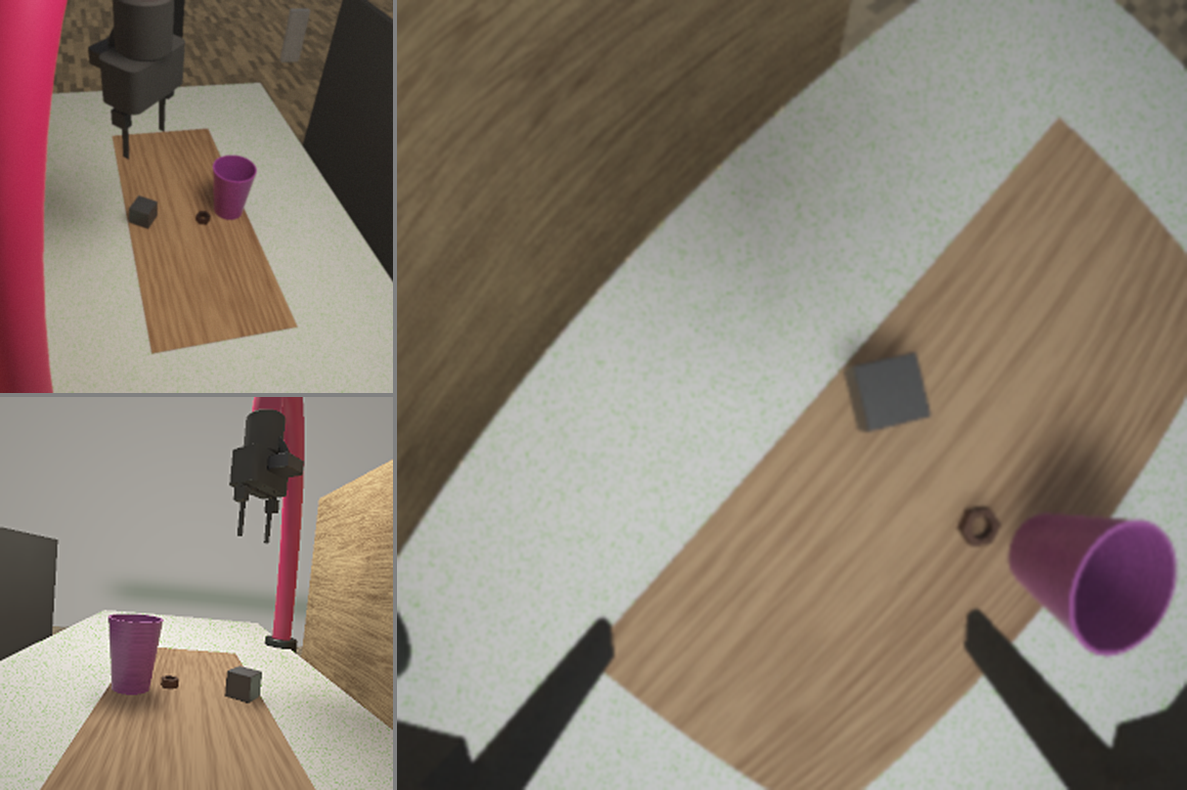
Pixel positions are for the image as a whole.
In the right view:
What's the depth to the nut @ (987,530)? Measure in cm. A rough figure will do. 36
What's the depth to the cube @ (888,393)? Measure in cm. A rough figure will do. 33
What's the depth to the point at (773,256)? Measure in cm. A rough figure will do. 37
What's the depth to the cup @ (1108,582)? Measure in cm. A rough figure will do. 32
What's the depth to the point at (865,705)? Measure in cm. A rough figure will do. 36
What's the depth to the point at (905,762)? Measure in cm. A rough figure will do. 36
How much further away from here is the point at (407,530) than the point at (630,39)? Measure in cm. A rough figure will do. 34
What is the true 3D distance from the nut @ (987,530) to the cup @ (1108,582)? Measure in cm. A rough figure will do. 10
